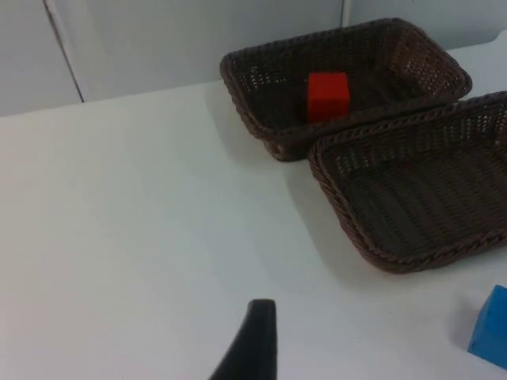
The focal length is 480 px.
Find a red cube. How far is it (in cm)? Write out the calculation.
Pixel: (328, 87)
Endpoints: (308, 98), (349, 98)
Apparent size = 349 - 308 = 41 px
Real size: about 5.0 cm
Distance from the camera = focal length * real size / apparent size = 480 * 5.0 / 41 = 58.5 cm
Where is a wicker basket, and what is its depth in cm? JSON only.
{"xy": [400, 73], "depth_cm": 70.8}
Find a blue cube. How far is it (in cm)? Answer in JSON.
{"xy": [488, 343], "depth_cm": 42.5}
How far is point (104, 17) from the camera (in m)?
0.64
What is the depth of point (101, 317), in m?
0.49
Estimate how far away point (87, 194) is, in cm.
60.2
